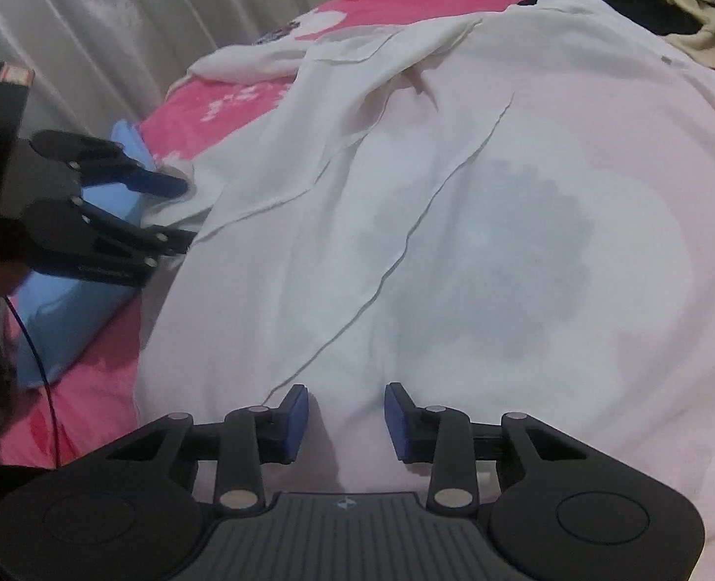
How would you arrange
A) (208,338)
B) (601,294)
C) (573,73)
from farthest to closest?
(573,73) → (208,338) → (601,294)

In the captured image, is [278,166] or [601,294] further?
[278,166]

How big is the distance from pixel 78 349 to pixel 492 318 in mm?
291

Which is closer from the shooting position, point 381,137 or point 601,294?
point 601,294

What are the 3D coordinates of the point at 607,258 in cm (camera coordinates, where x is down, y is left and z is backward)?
(-1.7, -12.4, -15.1)

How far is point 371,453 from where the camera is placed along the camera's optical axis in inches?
5.55

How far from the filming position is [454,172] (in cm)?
20.5

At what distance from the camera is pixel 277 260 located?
206mm

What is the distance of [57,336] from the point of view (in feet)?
0.730

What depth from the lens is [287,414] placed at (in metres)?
0.100

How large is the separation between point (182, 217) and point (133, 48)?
44.67 inches

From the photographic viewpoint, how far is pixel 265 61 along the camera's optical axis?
13.55 inches

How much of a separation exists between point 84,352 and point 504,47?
0.441 metres

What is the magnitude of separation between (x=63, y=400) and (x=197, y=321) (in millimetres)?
159

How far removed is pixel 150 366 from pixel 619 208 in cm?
29.0

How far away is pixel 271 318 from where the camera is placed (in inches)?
7.38

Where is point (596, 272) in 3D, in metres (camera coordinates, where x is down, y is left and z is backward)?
(-0.010, -0.114, -0.150)

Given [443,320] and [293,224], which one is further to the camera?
[293,224]

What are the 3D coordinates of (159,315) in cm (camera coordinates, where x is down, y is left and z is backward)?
(1.6, 12.9, -21.5)

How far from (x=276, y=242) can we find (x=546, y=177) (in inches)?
6.46

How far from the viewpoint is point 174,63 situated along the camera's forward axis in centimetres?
98.9

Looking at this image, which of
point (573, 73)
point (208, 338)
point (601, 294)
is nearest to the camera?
point (601, 294)

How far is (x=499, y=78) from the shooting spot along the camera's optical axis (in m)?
0.245
